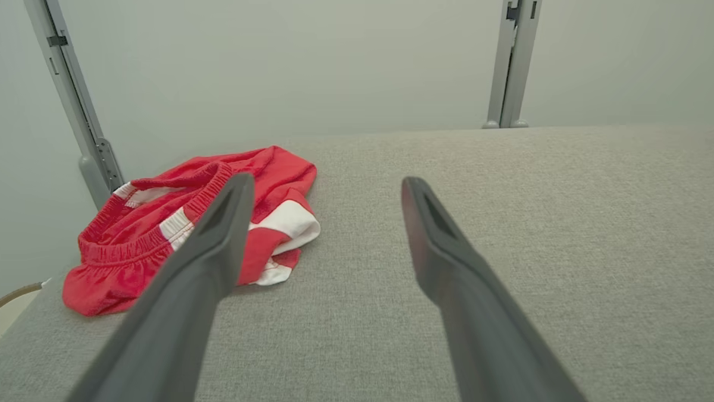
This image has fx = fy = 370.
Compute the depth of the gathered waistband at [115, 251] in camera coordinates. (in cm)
28.5 cm
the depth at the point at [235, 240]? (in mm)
84 mm
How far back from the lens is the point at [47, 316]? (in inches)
10.9 in
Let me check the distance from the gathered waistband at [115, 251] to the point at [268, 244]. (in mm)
131 mm
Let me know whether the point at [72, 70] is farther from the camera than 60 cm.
yes
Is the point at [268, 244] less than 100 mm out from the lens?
no
